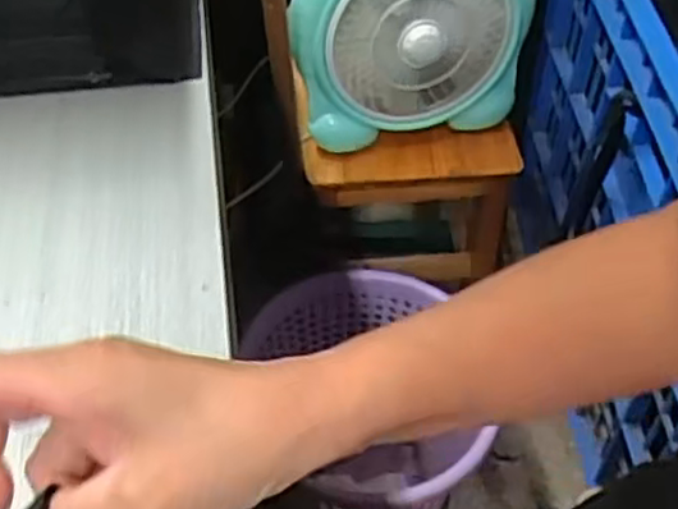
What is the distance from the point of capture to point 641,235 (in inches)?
15.72

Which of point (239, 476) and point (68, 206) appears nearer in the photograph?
point (239, 476)

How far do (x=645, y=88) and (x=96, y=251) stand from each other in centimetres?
56.4

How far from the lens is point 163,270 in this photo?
1.452ft

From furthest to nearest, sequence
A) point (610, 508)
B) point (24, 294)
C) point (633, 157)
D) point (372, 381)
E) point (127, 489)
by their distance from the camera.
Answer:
point (633, 157) > point (610, 508) > point (24, 294) > point (372, 381) > point (127, 489)

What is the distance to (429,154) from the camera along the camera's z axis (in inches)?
35.83

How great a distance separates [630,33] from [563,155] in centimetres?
24.1

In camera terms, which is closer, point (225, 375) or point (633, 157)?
point (225, 375)

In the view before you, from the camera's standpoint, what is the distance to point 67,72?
1.680ft

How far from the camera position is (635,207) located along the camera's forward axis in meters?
0.923

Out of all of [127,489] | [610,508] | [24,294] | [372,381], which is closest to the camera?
[127,489]

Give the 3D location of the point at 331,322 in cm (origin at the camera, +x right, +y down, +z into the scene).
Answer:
(-0.9, 7.8, 102.0)

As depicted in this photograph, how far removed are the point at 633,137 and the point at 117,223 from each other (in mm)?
545

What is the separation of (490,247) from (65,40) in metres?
0.641

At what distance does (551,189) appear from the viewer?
112.5 centimetres

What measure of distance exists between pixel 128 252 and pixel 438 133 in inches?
20.65

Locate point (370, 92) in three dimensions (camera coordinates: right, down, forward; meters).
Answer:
(0.033, -0.171, 0.920)

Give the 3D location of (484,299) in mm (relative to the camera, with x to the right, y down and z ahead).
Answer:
(58, 18, 363)

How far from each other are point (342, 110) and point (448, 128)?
0.121 meters

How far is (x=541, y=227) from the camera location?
1.161 metres

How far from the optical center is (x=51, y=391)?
0.297 meters

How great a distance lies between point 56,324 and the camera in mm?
428

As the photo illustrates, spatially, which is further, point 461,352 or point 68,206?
point 68,206
